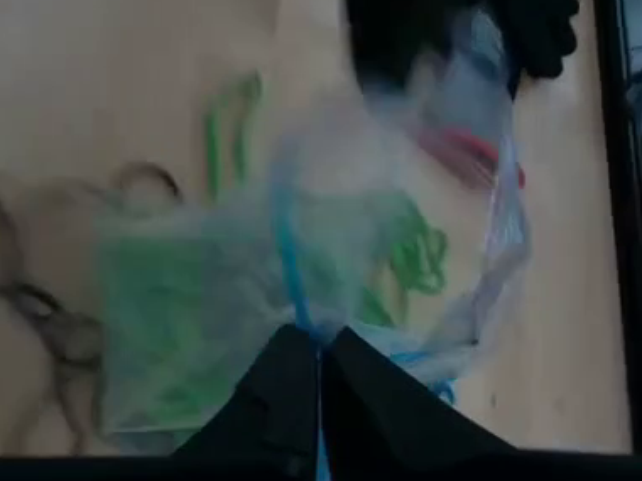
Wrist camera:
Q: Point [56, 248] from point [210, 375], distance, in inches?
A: 3.3 inches
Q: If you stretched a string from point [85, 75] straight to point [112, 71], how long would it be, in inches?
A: 0.5 inches
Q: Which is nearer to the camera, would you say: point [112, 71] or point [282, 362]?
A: point [282, 362]
